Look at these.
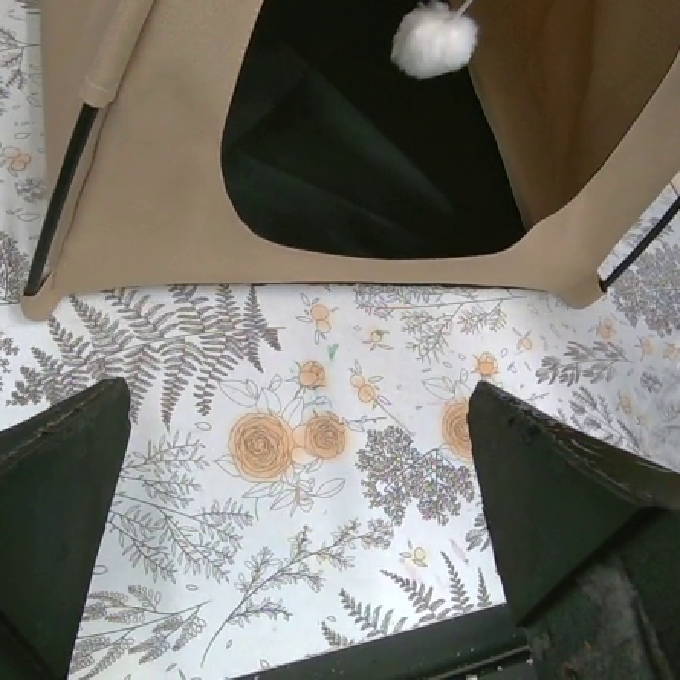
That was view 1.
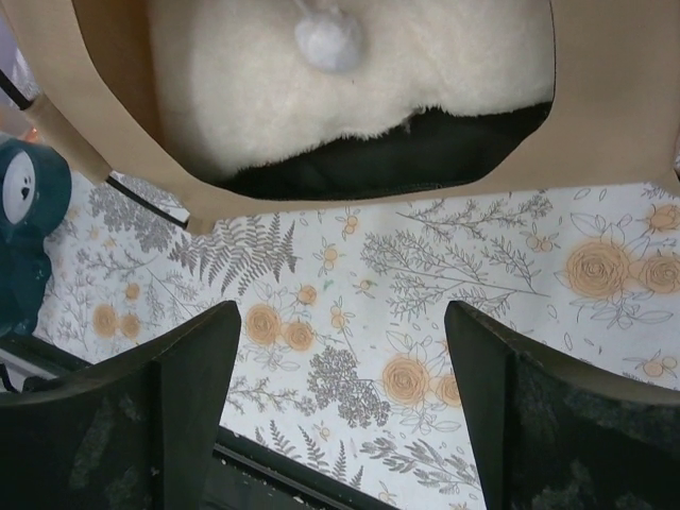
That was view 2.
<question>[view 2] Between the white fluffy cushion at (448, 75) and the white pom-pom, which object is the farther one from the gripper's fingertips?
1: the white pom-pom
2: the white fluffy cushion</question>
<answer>2: the white fluffy cushion</answer>
